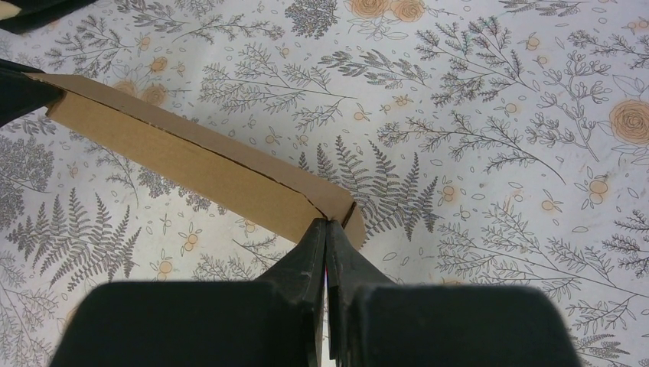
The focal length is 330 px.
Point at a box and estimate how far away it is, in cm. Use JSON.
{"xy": [280, 196], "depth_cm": 16.5}
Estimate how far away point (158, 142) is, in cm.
18.3
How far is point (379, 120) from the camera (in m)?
0.308
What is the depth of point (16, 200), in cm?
35.6
